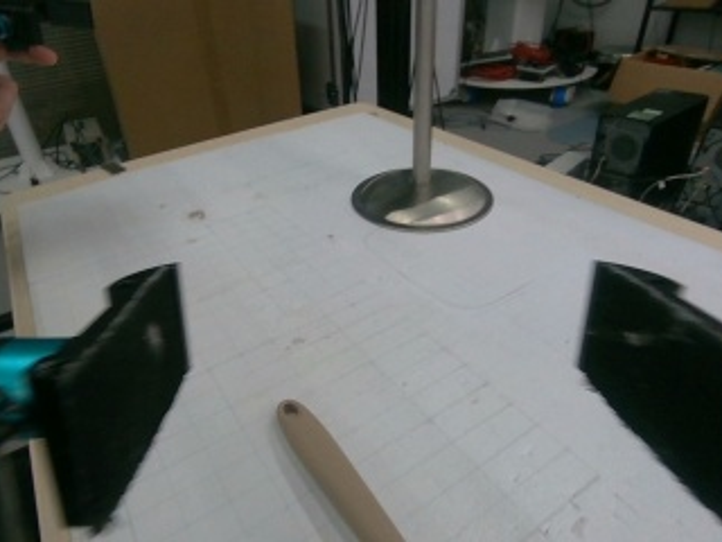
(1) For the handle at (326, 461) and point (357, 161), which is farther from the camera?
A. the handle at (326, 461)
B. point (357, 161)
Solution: B. point (357, 161)
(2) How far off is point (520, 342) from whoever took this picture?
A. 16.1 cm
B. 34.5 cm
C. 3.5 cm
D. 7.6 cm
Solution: B. 34.5 cm
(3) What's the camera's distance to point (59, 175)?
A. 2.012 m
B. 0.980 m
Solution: A. 2.012 m
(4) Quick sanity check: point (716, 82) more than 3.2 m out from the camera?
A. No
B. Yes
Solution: A. No
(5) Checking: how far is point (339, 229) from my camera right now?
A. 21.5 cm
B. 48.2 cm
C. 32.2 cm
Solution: B. 48.2 cm
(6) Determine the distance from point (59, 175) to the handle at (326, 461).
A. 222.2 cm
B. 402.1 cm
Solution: A. 222.2 cm
